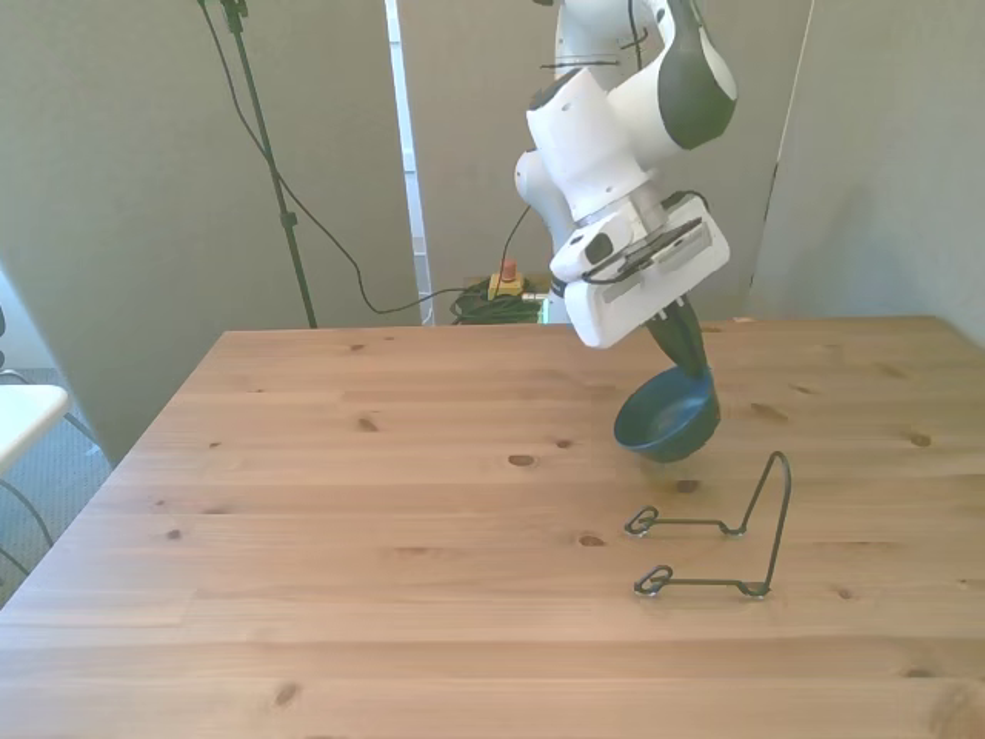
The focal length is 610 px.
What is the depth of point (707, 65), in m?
0.581
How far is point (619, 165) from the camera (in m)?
0.592
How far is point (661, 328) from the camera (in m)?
0.650
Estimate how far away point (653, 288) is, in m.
0.635
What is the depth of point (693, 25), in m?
0.617
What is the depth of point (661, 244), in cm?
62.4
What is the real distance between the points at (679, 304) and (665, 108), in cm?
19.8
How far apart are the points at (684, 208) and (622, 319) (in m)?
0.151
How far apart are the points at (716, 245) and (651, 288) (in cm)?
9.8
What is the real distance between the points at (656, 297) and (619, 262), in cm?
6.2
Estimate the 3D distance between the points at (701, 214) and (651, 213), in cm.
8.6
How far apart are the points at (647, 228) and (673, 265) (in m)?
0.064
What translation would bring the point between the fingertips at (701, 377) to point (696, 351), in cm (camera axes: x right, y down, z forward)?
-1.1, -2.9, -1.6
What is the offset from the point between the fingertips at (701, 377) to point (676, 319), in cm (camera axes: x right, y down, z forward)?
-3.6, -6.3, -2.6
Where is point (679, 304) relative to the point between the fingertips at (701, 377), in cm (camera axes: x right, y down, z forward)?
-3.2, -8.0, -2.5
